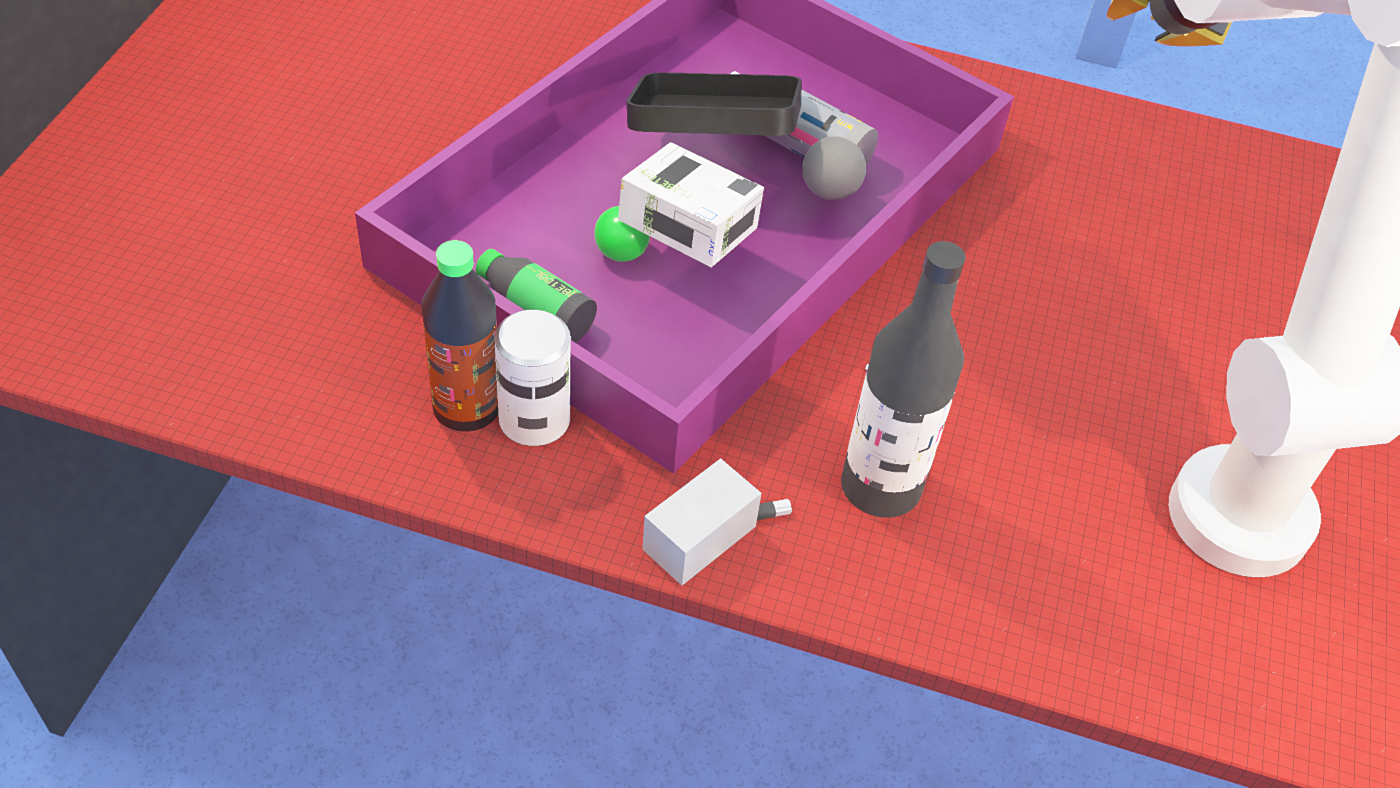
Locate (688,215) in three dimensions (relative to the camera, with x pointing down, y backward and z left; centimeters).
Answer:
(-17.1, -142.4, 1.1)

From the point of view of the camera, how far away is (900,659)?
1.26 meters

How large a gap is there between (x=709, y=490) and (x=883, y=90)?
64.9 centimetres

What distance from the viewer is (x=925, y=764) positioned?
206.9 centimetres

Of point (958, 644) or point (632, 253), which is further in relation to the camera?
point (632, 253)

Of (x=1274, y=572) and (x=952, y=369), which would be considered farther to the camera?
(x=1274, y=572)

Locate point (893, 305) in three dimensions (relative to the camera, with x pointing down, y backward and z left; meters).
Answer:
(-0.091, -1.520, -0.198)

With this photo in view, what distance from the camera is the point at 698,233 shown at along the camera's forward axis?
142.9 cm

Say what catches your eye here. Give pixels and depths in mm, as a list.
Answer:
- plug (774, 509): 1334 mm
- ball (834, 168): 1528 mm

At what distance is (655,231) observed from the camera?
1462 millimetres

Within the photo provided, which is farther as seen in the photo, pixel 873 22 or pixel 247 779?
pixel 873 22

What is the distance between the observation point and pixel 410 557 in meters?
2.22

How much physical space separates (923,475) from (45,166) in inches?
38.21

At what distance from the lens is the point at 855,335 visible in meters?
1.49

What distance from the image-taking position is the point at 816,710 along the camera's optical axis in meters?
2.11

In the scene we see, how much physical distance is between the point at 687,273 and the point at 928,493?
13.63 inches

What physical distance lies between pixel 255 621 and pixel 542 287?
3.151 feet

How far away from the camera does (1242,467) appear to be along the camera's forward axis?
50.73 inches
